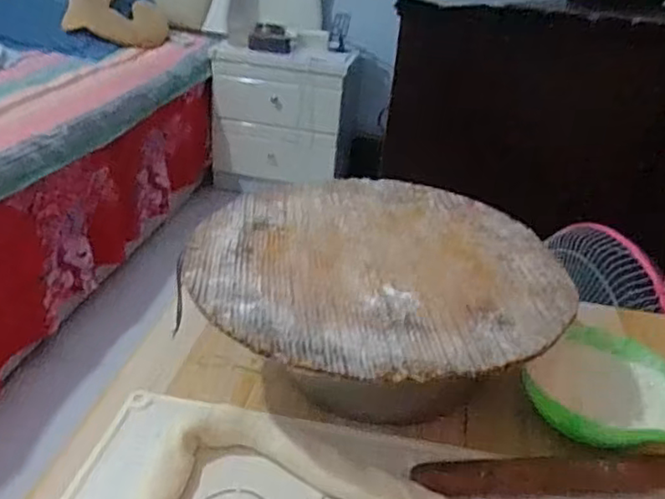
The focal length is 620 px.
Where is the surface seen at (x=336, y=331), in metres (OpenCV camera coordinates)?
(0.003, 0.065, 0.496)

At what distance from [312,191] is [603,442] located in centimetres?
40.1

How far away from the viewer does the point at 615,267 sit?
913mm

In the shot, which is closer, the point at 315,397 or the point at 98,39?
the point at 315,397

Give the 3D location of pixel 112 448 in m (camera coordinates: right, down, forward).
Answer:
(-0.192, 0.173, 0.543)

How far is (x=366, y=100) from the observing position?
2303mm

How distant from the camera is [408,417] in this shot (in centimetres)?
56.9

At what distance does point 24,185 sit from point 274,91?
38.79 inches

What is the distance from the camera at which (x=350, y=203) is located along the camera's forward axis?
2.329ft

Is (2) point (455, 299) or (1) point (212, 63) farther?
(1) point (212, 63)

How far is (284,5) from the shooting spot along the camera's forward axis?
2.280 meters

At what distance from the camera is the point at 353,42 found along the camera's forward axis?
2.264m

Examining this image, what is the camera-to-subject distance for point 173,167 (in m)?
1.844

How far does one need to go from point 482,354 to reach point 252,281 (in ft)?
0.680

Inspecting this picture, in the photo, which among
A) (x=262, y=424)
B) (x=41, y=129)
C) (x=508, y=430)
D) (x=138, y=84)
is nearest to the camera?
(x=262, y=424)

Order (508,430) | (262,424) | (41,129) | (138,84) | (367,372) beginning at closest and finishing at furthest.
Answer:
(367,372) → (262,424) → (508,430) → (41,129) → (138,84)

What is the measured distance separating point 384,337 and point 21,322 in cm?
107.8

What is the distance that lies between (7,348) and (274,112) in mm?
1133

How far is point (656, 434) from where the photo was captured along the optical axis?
519 mm

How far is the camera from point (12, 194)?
1.219m

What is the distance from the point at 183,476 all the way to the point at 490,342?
0.271 meters

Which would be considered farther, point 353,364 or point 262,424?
point 262,424

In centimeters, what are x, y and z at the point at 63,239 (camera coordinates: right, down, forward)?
(-60.7, -2.4, 140.5)
